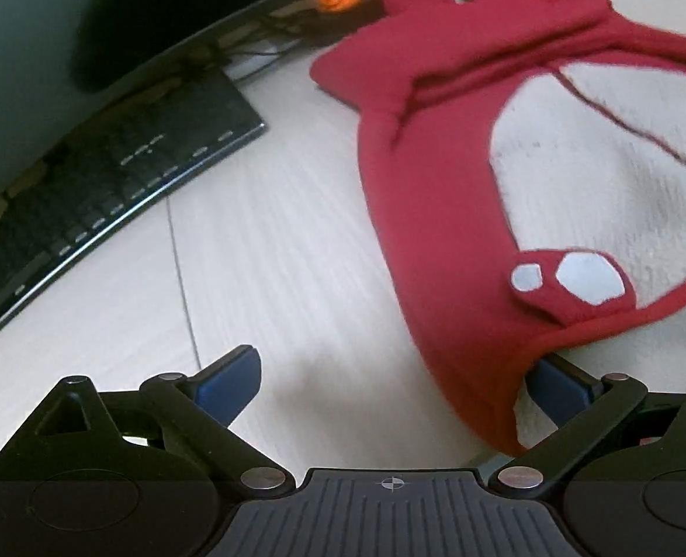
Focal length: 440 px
Tell me the distance between the camera and the desk located at 250,234. Use cm. A rough figure will do. Leave out the unit.
=> 31
Tell me how far into the scene the keyboard located at 98,204 sits, measured from the camera. Use cm. A rough figure will do. Leave out the unit.
=> 37
At what distance from the camera does the spot at 190,289 appear, in cm? A rough figure will do. Leave out the unit.
=> 29
Depth estimate for the spot at 377,161, please. Use cm. A rough figure will do. Leave out the unit.
=> 27
What distance is the spot at 237,57 from the camera at, in cm? A rough figure will do. Leave out the unit.
=> 49
Which is the far one, the spot at 102,56 or the spot at 465,453?
=> spot at 102,56
Compute the norm of the vector from the keyboard located at 98,204 to the desk located at 250,234. Use cm. A rough figure will do. Leave out the unit.
=> 18
What is the depth value of the spot at 103,245, in cm? A rough figure will do. Leave out the unit.
=> 37
